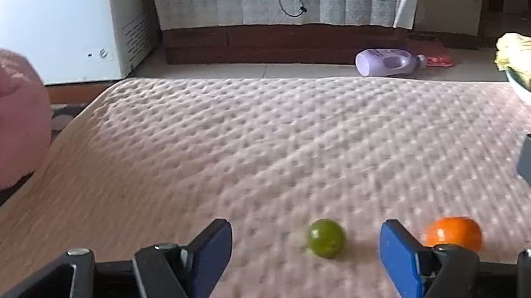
Give a pixel on an orange, and its distance along the optical axis in centimeters.
(451,231), 25 centimeters

Does the green lime surpass 5 centimeters in width? Return a boolean.
false

Where in the image can you see a pink quilted bed?
(254,149)

